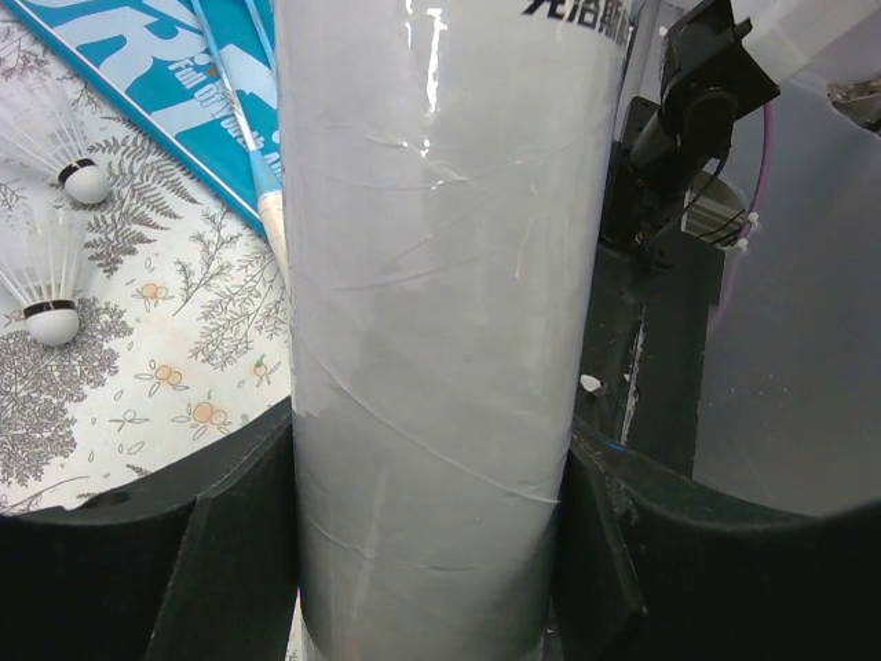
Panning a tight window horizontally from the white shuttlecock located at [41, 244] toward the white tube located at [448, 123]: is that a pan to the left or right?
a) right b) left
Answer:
a
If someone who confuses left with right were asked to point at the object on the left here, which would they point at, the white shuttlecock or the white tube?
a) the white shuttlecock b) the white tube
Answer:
b
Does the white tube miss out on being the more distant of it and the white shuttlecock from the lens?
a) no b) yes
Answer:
b
